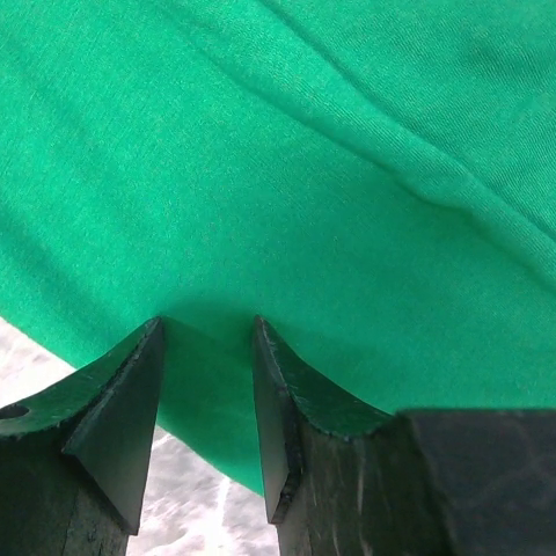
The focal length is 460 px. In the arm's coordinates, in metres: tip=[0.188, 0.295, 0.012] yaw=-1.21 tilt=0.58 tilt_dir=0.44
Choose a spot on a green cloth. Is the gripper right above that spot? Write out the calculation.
Green cloth: pixel (350, 170)
Going straight down, the gripper lands at: (206, 329)
Gap right in the picture: about 0.044 m
Gap up in the picture: about 0.051 m
Picture right, in the arm's axes = (cos(yaw), sin(yaw)) = (cos(-1.21), sin(-1.21)) = (0.353, -0.936)
Picture up, in the arm's axes = (-sin(yaw), cos(yaw)) = (0.936, 0.353)
Move = gap right * picture right + gap up * picture up = 0.044 * (0.353, -0.936) + 0.051 * (0.936, 0.353) = (0.063, -0.023) m
Goal = tip + move = (0.188, 0.295) + (0.063, -0.023) = (0.251, 0.272) m
Length of the move = sqrt(0.063^2 + (-0.023)^2) = 0.067 m
Lined up (within 0.02 m)? 0.067 >= 0.02, so no
